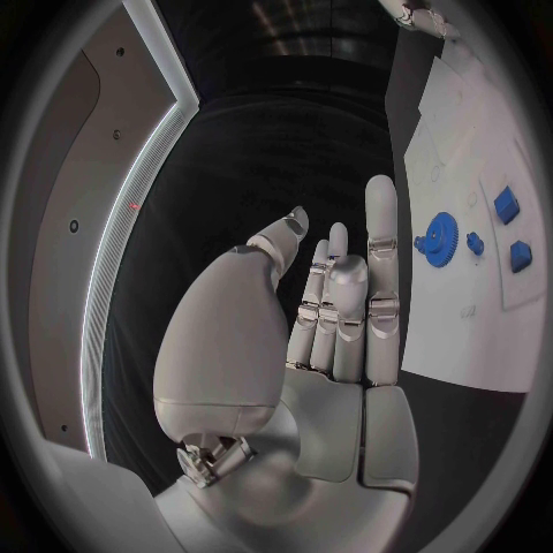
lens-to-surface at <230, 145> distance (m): 0.771
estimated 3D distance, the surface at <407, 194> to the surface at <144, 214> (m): 1.489
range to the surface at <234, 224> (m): 0.637
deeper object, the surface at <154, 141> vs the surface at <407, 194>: surface at <154, 141>
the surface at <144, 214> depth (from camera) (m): 0.914
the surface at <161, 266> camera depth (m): 0.711
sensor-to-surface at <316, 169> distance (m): 0.593
